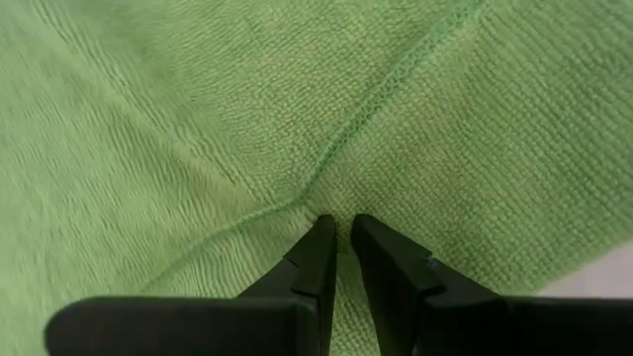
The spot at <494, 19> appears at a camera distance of 9.0 cm.
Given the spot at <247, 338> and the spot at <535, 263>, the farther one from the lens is the spot at <535, 263>.
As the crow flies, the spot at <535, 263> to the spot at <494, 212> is 2.1 cm.
